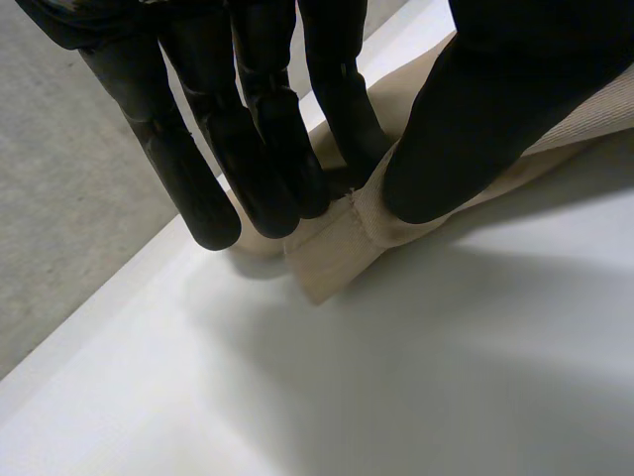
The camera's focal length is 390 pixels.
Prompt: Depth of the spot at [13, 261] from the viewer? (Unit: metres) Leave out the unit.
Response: 0.407

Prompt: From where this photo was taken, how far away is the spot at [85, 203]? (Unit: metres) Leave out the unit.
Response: 0.447

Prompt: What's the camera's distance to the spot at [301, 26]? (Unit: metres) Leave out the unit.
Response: 0.630

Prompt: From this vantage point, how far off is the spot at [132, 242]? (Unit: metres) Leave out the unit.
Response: 0.477

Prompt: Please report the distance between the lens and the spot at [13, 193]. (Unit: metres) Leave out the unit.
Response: 0.407

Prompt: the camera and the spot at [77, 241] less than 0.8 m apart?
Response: yes

